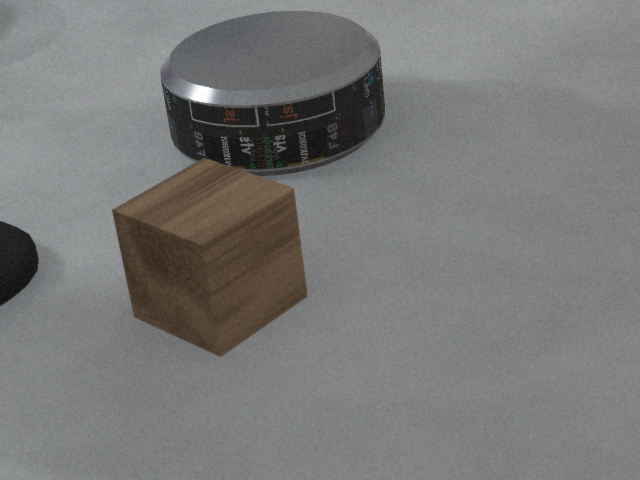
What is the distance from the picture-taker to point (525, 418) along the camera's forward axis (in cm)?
37.1

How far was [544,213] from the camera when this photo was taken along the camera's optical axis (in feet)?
1.524

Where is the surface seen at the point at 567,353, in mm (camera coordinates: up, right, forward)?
(-33, 72, 394)

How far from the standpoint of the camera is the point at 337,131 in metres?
0.503

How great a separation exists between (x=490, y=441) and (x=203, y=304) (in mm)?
96

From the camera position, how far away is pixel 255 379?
0.399 m

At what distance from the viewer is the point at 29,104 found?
0.589 m

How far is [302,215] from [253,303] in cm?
7.2

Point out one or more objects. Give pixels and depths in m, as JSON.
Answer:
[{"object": "block", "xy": [212, 254], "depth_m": 0.395}]

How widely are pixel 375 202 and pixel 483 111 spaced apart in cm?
8.0

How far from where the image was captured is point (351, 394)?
1.273ft

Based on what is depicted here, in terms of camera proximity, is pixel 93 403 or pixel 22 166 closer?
pixel 93 403

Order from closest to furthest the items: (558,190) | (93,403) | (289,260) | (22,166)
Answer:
(93,403) → (289,260) → (558,190) → (22,166)

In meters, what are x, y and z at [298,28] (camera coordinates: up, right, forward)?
(0.083, -0.008, 0.538)

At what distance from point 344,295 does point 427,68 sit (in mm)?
176

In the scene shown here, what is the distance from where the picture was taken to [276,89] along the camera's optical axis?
0.491 m

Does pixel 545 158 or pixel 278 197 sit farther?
pixel 545 158

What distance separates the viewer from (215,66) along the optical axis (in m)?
0.514
